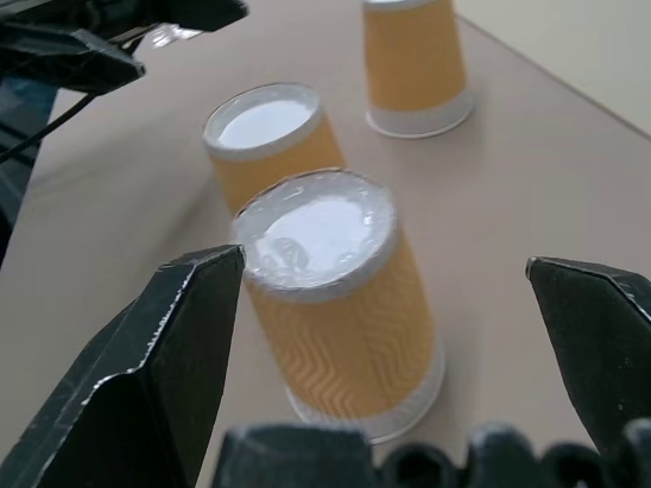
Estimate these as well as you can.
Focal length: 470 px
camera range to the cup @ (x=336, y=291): 5.4 in
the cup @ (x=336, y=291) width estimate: 2.2 in
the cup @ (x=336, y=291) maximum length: 4.2 in
